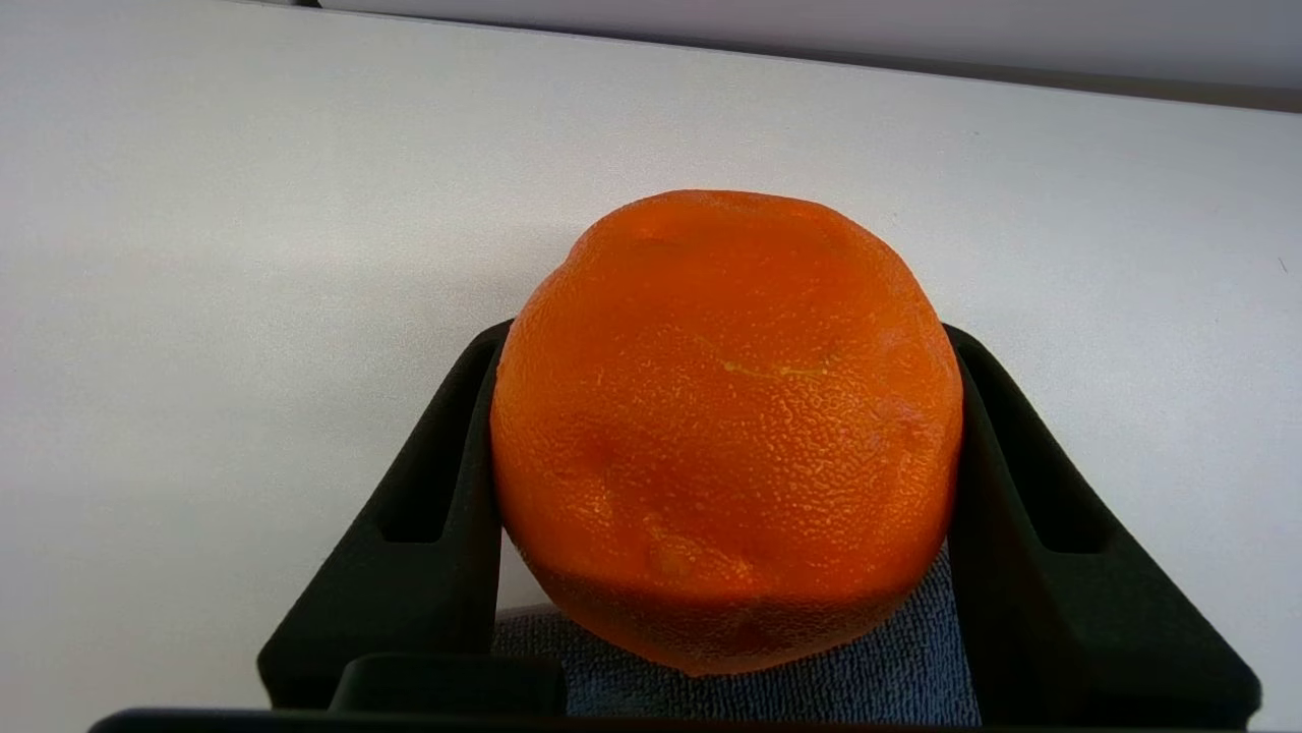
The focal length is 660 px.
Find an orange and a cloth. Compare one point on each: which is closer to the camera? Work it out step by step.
Orange: at (729, 393), depth ≈ 7.8 cm
Cloth: at (892, 678), depth ≈ 13.8 cm
Depths: 7.8 < 13.8
Answer: orange
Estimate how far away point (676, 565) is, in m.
0.080
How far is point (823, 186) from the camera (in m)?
0.167
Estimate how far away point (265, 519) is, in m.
0.148
